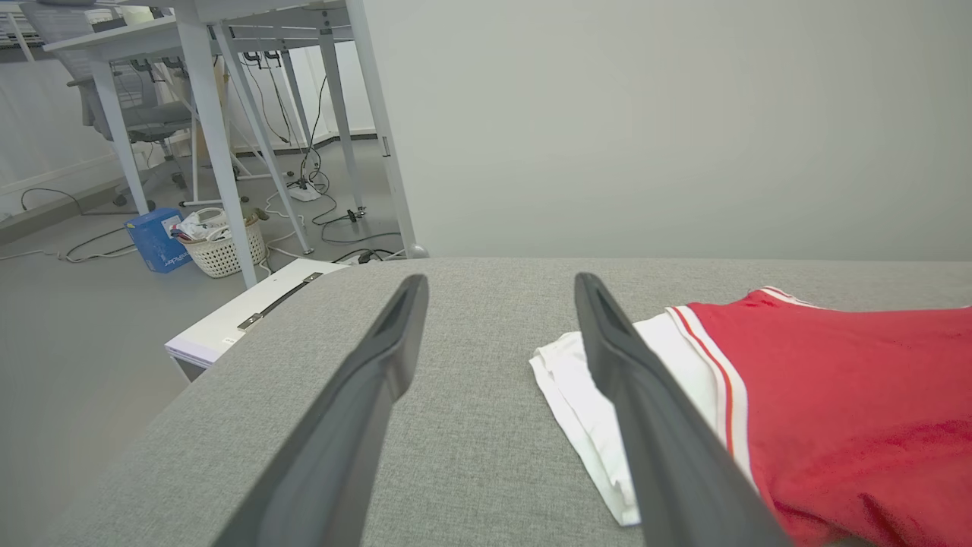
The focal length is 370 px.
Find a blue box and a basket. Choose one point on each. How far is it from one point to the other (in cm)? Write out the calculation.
Blue box: at (163, 253), depth: about 129.1 cm
Basket: at (214, 253), depth: about 120.2 cm
Offset across the image: about 25.8 cm
Depth offset = 129.1 - 120.2 = 8.9 cm
Total distance = sqrt(offset across the image^2 + depth offset^2) = sqrt(25.8^2 + 8.9^2) = 27.3 cm
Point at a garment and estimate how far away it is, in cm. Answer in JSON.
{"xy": [838, 415], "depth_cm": 18.9}
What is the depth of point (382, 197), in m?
1.79
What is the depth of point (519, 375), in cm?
26.0
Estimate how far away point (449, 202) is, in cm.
67.1
